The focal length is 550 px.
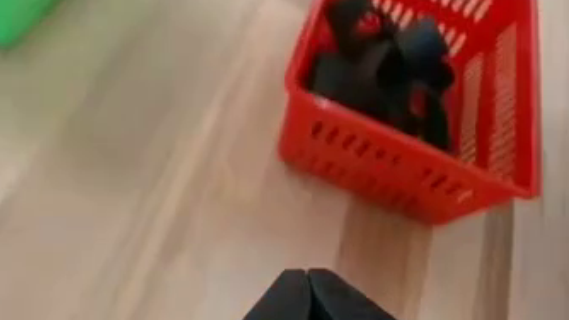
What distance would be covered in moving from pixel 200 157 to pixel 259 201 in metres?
0.034

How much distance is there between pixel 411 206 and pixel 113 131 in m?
0.141

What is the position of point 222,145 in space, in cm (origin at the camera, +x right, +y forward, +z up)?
(-2.9, 26.0, 0.6)

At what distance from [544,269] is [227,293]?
0.166m

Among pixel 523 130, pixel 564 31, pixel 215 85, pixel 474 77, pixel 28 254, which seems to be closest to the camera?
pixel 28 254

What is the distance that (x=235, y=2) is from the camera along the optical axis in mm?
321

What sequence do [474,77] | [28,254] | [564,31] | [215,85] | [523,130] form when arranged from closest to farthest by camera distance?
[28,254]
[523,130]
[215,85]
[474,77]
[564,31]

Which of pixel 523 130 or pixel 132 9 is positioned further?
pixel 132 9

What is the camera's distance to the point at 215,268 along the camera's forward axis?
0.224m

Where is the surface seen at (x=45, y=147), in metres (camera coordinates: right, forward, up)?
(-0.101, 0.230, 0.005)

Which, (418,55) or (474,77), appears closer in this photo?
(418,55)

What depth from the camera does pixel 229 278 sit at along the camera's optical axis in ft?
0.730

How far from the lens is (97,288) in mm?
203

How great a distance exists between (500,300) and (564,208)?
0.276ft

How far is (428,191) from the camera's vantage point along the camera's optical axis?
9.56 inches

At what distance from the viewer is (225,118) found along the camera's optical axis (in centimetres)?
27.0

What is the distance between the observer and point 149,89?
26.5 centimetres

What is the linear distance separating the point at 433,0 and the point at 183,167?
180mm

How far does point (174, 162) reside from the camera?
0.246 meters

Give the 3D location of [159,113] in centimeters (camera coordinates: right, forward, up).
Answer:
(-5.9, 25.9, 2.2)

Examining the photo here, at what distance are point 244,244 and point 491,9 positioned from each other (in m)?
0.201

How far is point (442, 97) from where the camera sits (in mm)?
323

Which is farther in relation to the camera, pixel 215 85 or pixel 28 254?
pixel 215 85
